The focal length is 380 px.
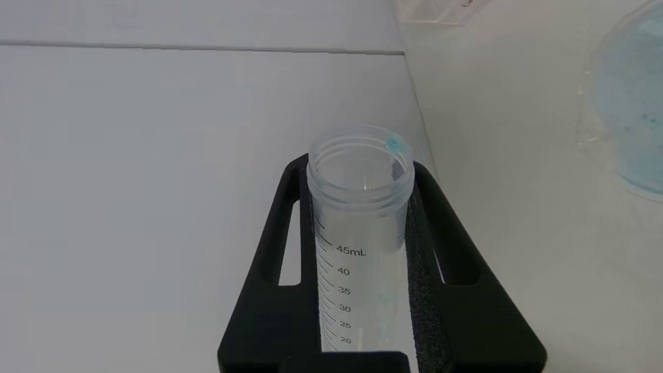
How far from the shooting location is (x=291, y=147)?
37.7 cm

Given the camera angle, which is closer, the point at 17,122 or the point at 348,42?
the point at 17,122

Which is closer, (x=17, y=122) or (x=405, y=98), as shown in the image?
(x=17, y=122)

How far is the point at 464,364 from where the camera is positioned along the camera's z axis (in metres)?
0.064

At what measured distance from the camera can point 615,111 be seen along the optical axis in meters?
0.259

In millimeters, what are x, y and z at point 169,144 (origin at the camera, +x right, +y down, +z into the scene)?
(-147, -38, 337)

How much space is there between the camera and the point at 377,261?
0.117 m

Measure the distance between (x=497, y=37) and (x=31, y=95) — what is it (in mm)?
406

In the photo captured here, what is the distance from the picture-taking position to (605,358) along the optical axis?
0.938ft

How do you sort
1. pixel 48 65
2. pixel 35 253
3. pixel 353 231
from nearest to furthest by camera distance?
pixel 353 231 < pixel 35 253 < pixel 48 65

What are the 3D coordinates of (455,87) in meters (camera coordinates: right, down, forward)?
(0.129, -0.104, 0.394)

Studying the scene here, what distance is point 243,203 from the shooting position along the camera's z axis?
0.345m

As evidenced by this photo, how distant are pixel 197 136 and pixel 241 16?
0.147 meters

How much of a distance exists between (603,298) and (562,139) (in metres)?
0.124

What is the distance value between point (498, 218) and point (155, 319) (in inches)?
12.67

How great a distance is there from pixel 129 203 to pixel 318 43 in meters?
0.261

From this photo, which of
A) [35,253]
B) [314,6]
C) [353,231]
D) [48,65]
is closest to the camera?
[353,231]

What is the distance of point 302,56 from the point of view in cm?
41.2

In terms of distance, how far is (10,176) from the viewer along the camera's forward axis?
0.291m

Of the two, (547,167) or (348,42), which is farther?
(348,42)

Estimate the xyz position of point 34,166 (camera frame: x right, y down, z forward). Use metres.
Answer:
(-0.241, -0.016, 0.297)

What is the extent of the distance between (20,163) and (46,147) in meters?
0.022

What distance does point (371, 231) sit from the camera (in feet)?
0.360
